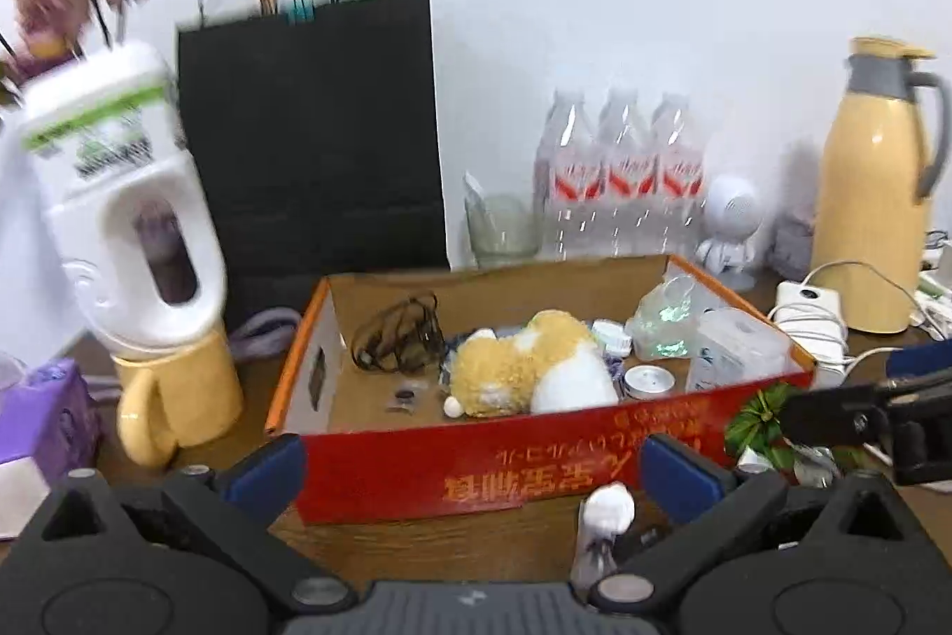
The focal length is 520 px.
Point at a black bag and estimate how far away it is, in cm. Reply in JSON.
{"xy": [311, 132], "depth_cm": 43.8}
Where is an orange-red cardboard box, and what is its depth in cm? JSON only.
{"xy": [374, 464], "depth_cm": 25.9}
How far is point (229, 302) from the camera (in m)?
0.488
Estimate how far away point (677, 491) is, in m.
0.112
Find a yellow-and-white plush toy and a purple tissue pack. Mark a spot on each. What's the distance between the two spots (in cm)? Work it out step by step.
Yellow-and-white plush toy: at (549, 366), depth: about 32.6 cm
Purple tissue pack: at (47, 429), depth: about 25.2 cm
Gap across the image: about 33.1 cm
Depth gap = 32.6 - 25.2 = 7.4 cm
Distance = sqrt(gap across the image^2 + depth gap^2) = sqrt(33.1^2 + 7.4^2) = 33.9 cm
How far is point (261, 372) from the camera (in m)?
0.443
